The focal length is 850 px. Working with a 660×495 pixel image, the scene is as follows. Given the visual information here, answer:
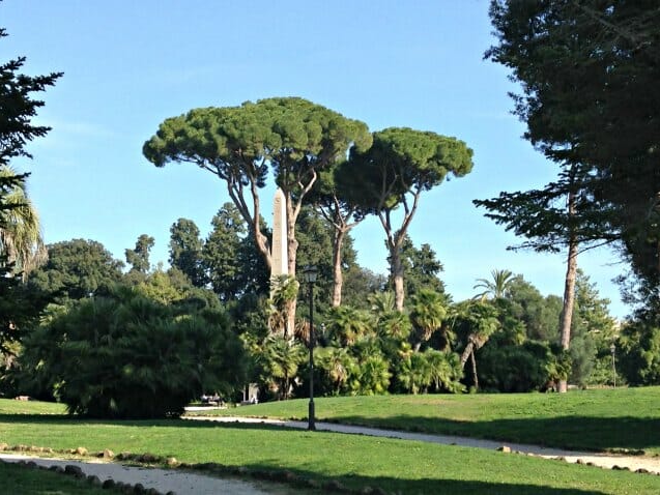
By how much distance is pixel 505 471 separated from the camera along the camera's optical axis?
12.6m

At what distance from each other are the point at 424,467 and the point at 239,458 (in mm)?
3070

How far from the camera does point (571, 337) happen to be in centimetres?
6814

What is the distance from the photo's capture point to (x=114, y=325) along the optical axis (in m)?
23.8

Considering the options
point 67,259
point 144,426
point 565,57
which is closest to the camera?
point 565,57

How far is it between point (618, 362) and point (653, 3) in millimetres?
64935

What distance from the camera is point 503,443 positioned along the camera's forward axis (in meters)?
20.9

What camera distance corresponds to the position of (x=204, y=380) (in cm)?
2358

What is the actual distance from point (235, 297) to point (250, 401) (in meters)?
31.6

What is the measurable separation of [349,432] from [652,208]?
1413 cm

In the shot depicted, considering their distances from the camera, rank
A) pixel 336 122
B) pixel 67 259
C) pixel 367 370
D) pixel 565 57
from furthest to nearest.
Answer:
1. pixel 67 259
2. pixel 336 122
3. pixel 367 370
4. pixel 565 57

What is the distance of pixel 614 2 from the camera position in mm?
9221

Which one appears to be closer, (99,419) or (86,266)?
(99,419)

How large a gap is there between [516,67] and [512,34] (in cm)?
291

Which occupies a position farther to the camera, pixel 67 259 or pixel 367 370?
pixel 67 259

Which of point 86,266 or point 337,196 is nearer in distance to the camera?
point 337,196

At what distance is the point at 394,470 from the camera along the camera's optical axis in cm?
1227

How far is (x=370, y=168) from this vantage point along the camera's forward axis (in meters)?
56.3

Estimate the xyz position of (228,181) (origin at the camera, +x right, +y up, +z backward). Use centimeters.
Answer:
(-617, 400, -5168)

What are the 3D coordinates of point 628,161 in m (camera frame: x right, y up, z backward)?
(3.21, 0.93, -9.14)

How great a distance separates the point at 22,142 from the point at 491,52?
893 centimetres

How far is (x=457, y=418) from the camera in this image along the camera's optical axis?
85.7 feet

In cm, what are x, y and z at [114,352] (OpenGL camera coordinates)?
(-584, -285, -2306)
